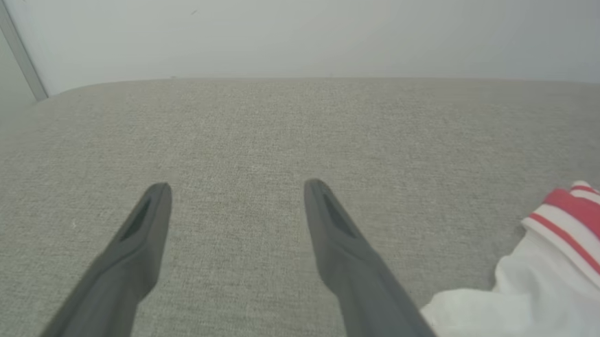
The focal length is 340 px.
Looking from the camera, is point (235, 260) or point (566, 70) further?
point (566, 70)

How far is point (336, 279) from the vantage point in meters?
0.081

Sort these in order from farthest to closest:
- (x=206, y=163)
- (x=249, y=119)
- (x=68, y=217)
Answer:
(x=249, y=119) > (x=206, y=163) > (x=68, y=217)

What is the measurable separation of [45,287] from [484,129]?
32.5 centimetres

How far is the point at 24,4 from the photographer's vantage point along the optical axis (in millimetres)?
511

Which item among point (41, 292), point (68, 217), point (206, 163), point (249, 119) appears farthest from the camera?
point (249, 119)

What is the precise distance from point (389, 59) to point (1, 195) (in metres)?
0.528

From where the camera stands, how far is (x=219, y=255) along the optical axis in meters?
0.183

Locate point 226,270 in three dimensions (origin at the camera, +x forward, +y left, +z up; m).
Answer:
(0.177, 0.039, -0.055)

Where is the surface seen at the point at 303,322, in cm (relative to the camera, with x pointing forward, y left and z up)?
(15.8, -0.1, -7.2)

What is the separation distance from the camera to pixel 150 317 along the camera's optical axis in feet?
0.511

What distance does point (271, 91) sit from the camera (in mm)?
365

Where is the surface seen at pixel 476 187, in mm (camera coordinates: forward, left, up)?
(228, -110, -12)

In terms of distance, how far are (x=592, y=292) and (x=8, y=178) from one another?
1.244 feet

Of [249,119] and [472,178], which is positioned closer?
[472,178]

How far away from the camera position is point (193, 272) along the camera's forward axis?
175 mm

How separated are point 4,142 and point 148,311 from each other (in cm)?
26.8

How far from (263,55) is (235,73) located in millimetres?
60

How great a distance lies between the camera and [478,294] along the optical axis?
6.55 inches

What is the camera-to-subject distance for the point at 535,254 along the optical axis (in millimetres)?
184

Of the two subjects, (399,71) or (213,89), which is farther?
(399,71)

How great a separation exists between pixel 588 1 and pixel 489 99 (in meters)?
0.314

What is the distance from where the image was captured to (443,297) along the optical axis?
16.7 cm
